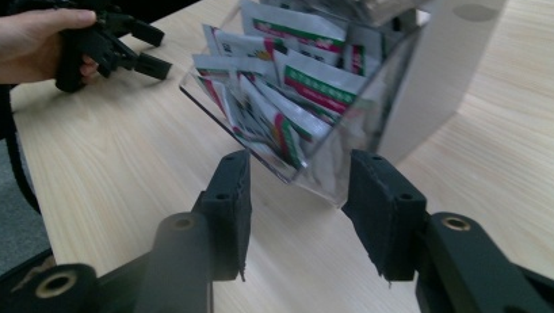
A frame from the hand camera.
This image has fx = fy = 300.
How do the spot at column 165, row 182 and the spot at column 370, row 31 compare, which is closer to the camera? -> the spot at column 370, row 31
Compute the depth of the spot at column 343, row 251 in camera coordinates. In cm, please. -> about 21 centimeters
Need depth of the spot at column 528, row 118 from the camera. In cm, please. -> about 26 centimeters
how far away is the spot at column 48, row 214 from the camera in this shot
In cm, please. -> about 26 centimeters
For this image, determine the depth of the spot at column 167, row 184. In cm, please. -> about 26 centimeters
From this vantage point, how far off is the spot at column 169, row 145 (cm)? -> about 30 centimeters
